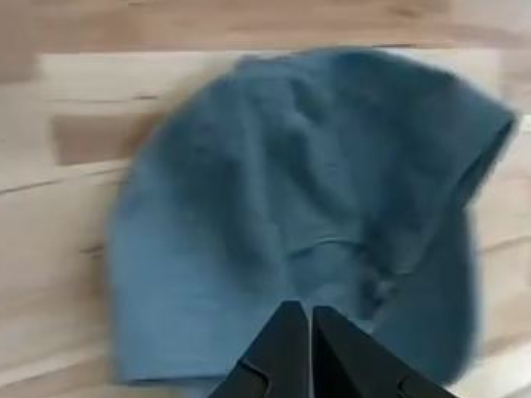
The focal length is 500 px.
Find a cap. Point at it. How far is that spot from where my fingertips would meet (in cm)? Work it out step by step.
Where the fingertips would meet: at (324, 331), depth ≈ 11.0 cm
Cap: at (305, 209), depth ≈ 25.9 cm
Forward = object depth - fingertip depth = 25.9 - 11.0 = 14.9 cm
Right of the fingertips ≈ 0.4 cm
Down from the fingertips ≈ -3.7 cm
Distance = √(forward² + right² + down²) = √(14.9² + 0.4² + (-3.7)²) = 15.4 cm
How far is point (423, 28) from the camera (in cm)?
28.9
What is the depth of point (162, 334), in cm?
22.1
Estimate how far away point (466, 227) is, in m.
0.255
